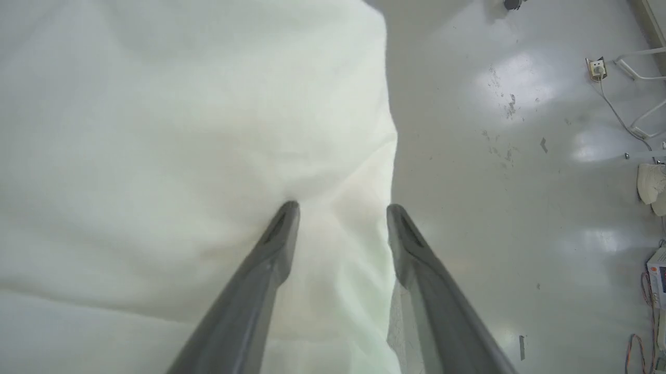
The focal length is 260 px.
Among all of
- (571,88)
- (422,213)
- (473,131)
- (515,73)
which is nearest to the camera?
(422,213)

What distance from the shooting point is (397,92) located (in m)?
0.640

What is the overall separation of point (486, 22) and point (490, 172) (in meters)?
0.544

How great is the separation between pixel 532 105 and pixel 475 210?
519mm

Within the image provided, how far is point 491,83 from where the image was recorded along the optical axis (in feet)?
2.666

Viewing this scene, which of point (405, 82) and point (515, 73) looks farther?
point (515, 73)

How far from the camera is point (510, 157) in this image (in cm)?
79.6

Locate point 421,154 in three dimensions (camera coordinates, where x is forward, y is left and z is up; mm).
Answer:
(644, -226, 83)

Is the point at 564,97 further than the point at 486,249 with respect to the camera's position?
Yes

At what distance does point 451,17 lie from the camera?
77.6cm

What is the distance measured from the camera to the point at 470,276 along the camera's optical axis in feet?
2.104

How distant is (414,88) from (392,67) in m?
0.080

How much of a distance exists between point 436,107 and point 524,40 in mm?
627

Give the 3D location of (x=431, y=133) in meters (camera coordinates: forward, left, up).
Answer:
(0.668, -0.263, 0.140)

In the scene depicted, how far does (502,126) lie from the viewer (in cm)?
80.4

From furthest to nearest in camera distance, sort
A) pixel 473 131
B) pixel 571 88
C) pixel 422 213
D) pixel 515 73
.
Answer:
pixel 571 88, pixel 515 73, pixel 473 131, pixel 422 213

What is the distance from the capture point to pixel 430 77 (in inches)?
27.31

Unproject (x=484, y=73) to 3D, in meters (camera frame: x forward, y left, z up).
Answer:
(0.803, -0.491, 0.364)

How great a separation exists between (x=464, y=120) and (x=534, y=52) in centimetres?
57.9

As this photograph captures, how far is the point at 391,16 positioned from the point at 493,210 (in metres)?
0.608

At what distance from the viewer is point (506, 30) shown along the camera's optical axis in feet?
2.956

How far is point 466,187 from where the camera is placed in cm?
69.9

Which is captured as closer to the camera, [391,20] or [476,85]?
[391,20]
